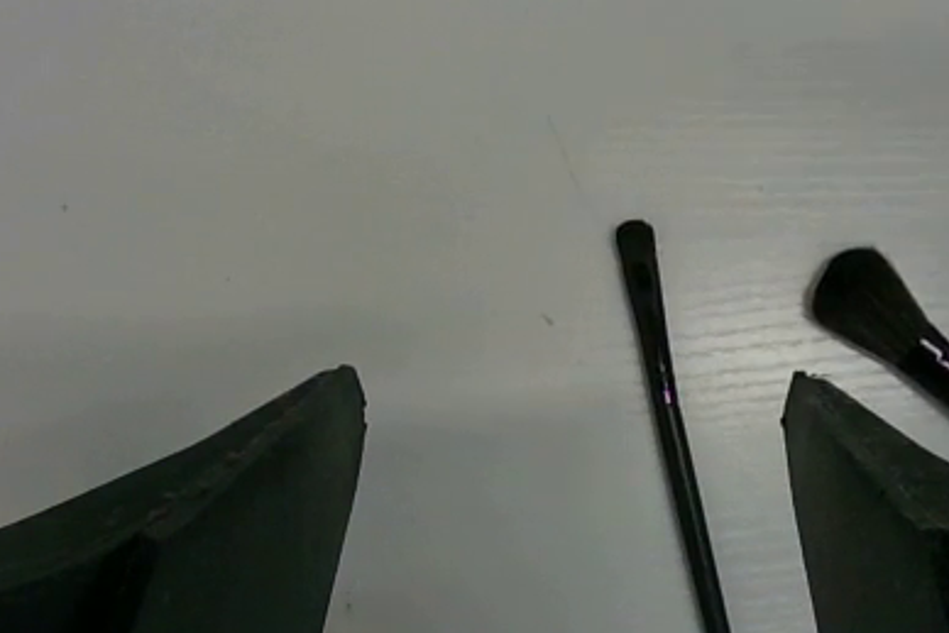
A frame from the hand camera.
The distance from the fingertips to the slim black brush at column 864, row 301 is 14 cm.
